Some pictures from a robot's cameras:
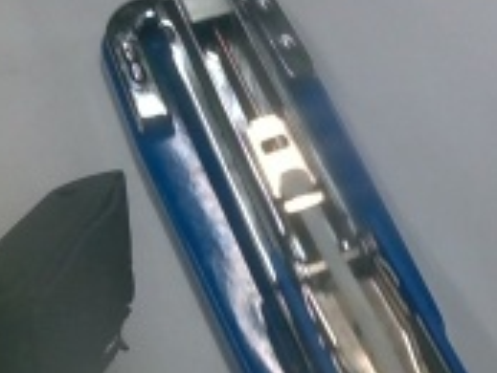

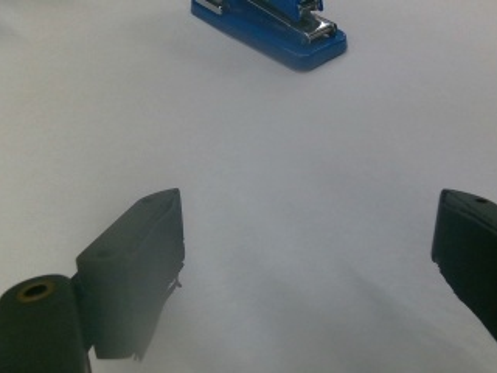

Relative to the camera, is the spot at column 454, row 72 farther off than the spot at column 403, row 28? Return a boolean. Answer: False
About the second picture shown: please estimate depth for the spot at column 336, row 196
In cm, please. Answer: Around 15.3 cm.
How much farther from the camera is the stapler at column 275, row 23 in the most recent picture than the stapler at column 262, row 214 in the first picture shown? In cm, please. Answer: 8.4 cm.
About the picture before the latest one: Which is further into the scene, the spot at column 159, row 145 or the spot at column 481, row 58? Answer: The spot at column 481, row 58.
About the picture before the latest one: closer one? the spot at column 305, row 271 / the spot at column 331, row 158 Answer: The spot at column 305, row 271.
